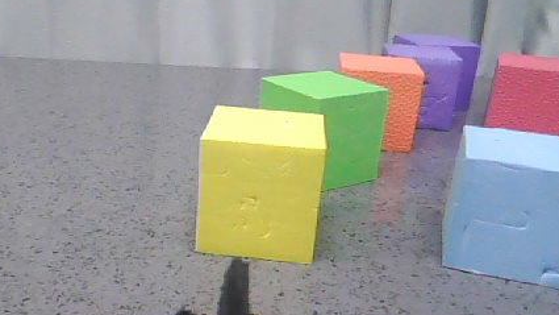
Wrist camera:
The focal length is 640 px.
1. left or right: which way does the yellow cube located at (263,156) go to reach the purple cube located at (464,49)?
[A] right
[B] left
A
2. Would the yellow cube located at (263,156) be narrow enough for fingers opened to 14 cm?
[A] Yes
[B] No
A
3. If someone dragged the yellow cube located at (263,156) to the purple cube located at (464,49), would that drag bring the object closer to the camera or farther from it?
[A] farther
[B] closer
A
